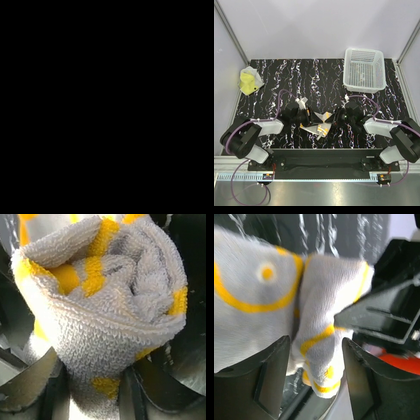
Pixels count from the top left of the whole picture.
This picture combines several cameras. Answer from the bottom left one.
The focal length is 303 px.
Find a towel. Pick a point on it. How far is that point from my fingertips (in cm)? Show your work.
Where the fingertips would meet: pixel (93, 340), depth ≈ 14.9 cm
Towel: pixel (105, 290), depth ≈ 11.4 cm
Forward = object depth - fingertip depth = 11.4 - 14.9 = -3.5 cm
Right of the fingertips ≈ 0.5 cm
Down from the fingertips ≈ -2.3 cm
Distance = sqrt(forward^2 + right^2 + down^2) = sqrt((-3.5)^2 + 0.5^2 + (-2.3)^2) = 4.2 cm
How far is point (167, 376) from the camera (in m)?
0.091
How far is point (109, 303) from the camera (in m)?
0.109
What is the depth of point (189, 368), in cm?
16.7
